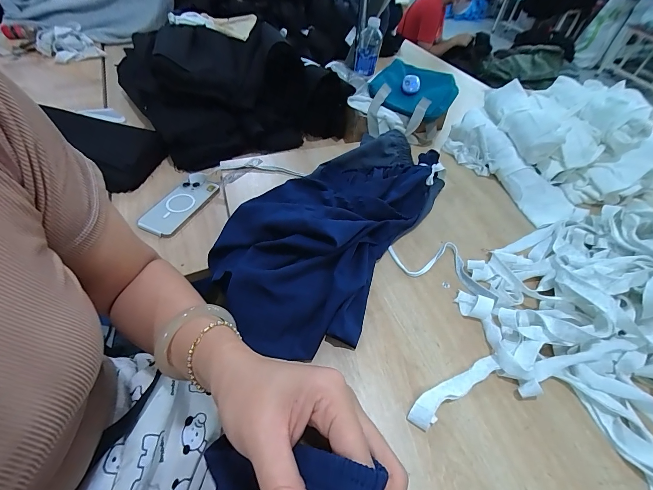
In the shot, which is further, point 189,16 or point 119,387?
point 189,16

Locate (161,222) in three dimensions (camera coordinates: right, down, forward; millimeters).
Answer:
(-307, -41, 565)

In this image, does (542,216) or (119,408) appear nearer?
(119,408)

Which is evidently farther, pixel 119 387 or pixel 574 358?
pixel 574 358

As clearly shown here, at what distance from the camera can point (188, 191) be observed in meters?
0.63

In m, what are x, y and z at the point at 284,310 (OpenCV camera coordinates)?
(-0.055, 0.086, 0.398)

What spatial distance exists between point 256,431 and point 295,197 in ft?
1.28

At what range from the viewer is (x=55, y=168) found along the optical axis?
210 mm

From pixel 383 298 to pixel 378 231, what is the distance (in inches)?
4.20

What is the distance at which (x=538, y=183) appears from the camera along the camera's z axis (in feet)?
1.96

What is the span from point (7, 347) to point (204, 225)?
1.403ft

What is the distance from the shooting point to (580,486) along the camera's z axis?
1.063 feet

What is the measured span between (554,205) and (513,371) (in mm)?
370

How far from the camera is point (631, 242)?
459 millimetres

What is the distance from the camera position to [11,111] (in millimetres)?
175

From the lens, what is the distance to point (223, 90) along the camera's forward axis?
0.66 meters

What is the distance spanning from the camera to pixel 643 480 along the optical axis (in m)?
0.33

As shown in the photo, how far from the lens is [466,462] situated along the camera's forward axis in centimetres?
33.3

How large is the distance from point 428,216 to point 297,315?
1.077ft

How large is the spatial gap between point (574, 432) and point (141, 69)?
1037 mm

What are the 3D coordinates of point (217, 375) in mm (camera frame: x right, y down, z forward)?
(-72, 87, 201)

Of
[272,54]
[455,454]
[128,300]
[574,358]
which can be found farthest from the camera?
[272,54]

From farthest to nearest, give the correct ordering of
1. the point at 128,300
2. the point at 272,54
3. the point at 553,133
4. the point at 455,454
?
the point at 272,54
the point at 553,133
the point at 455,454
the point at 128,300
